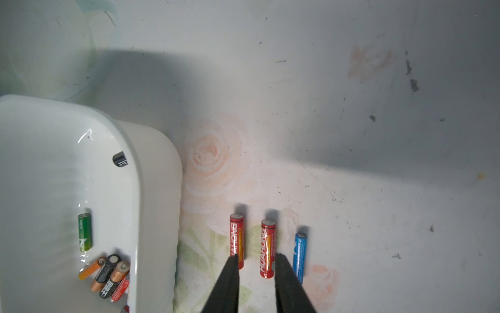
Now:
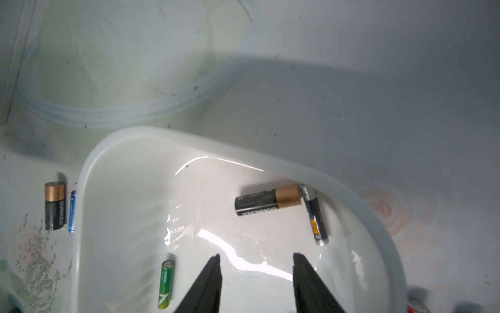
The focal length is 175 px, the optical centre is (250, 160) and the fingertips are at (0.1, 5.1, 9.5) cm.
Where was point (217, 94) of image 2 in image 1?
[101, 80]
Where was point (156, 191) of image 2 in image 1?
[64, 156]
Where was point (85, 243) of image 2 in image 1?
out of view
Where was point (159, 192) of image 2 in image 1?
[68, 158]
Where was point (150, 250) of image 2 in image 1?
[68, 206]
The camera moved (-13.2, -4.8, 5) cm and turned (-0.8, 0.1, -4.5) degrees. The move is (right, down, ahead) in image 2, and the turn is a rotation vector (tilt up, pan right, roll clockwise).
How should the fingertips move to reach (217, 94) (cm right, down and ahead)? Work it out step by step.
In image 1: (101, 80)
Lens distortion: small
Corrected for the turn = (101, 80) rotated by (0.8, -0.1, 4.5) degrees = (106, 65)
Disparity in x = 106 - 217 = -111 px
Pixels from centre = 106 - 250 = -144 px
Depth = (focal length * move right - pixels from centre * move ahead) / disparity = (175 * (-13.2) - (-144) * 5) / (-111) = (-2310 - (-720)) / (-111) = -1590 / (-111) = 14.3 cm
Right of the camera ~ -2.6 cm
Down from the camera ~ -5.0 cm
Offset = (right, down, depth) - fingertips = (-2.6, -5.0, 14.3) - (0.1, 5.1, 9.5) = (-2.7, -10.1, 4.8) cm
Between the fingers? no
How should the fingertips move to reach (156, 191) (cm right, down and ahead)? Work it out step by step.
In image 1: (64, 156)
Lens distortion: small
Corrected for the turn = (64, 156) rotated by (0.8, -0.1, 4.5) degrees = (64, 139)
Disparity in x = 64 - 156 = -92 px
Pixels from centre = 64 - 250 = -186 px
Depth = (focal length * move right - pixels from centre * move ahead) / disparity = (175 * (-13.2) - (-186) * 5) / (-92) = (-2310 - (-930)) / (-92) = -1380 / (-92) = 15.0 cm
Right of the camera ~ -8.1 cm
Down from the camera ~ 2.5 cm
Offset = (right, down, depth) - fingertips = (-8.1, 2.5, 15.0) - (0.1, 5.1, 9.5) = (-8.2, -2.6, 5.5) cm
Between the fingers? no
